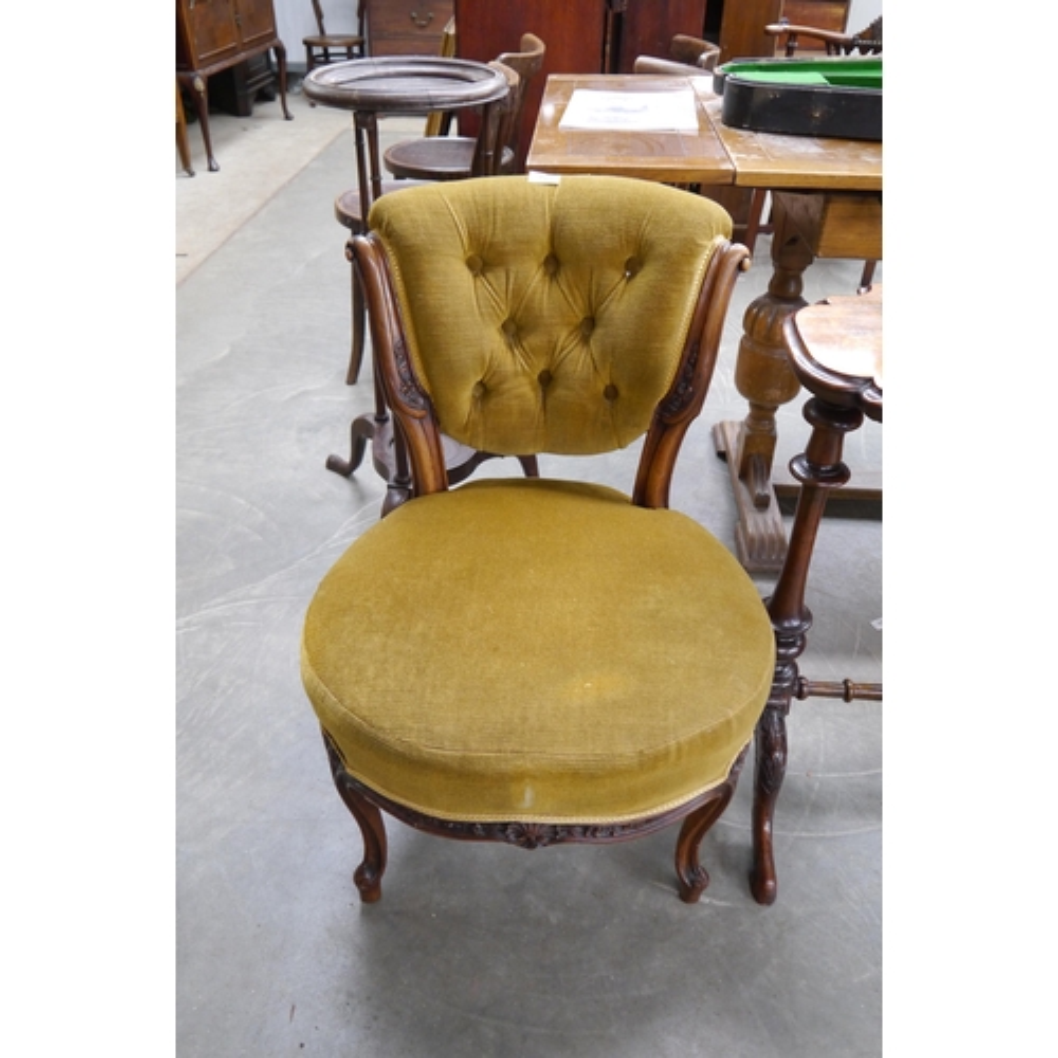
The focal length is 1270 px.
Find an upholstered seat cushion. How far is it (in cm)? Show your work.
Location: (536, 657)
Opposite edges: (303, 648), (773, 661)
Apparent size = √((773 − 303)² + (661 − 648)²) = 470 px
Physical size ≈ 49.9 cm
Depth = focal length × physical size / apparent size = 1270 × 49.9 / 470 = 134.8 cm
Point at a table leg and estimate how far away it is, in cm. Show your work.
Location: (792, 623)
Opposite edges: (754, 898), (826, 407)
Apparent size = √((826 − 754)² + (898 − 407)²) = 496 px
Physical size ≈ 62.7 cm
Depth = focal length × physical size / apparent size = 1270 × 62.7 / 496 = 160.5 cm
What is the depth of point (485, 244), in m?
1.578
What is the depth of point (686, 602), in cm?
141.5
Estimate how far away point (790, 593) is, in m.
1.604
